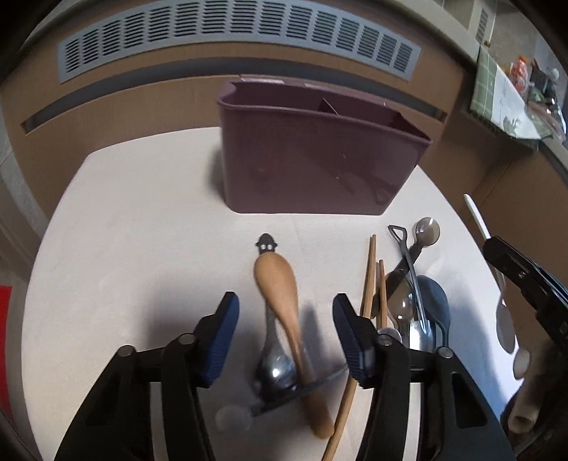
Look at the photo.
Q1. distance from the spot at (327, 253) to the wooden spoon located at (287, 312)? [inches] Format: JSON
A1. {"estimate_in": 2.7}

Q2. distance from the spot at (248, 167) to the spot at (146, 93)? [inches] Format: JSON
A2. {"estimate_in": 9.5}

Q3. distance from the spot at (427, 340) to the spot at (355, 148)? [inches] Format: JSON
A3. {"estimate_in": 6.7}

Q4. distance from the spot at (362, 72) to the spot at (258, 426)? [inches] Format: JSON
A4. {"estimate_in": 17.4}

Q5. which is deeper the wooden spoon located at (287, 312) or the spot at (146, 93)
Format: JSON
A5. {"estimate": "spot at (146, 93)"}

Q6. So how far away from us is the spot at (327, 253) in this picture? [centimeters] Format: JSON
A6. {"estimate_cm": 18.9}

